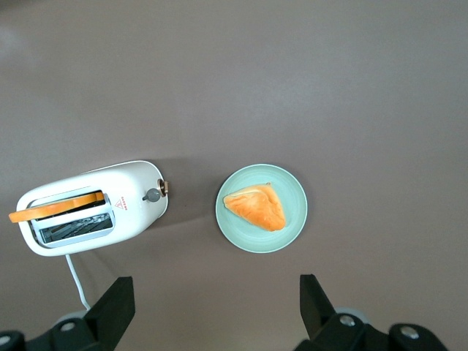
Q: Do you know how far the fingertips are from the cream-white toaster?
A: 0.407 metres.
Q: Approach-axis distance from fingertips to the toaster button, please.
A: 0.330 metres along the approach axis.
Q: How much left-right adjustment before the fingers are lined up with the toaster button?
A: For the toaster button: 0.138 metres to the left.
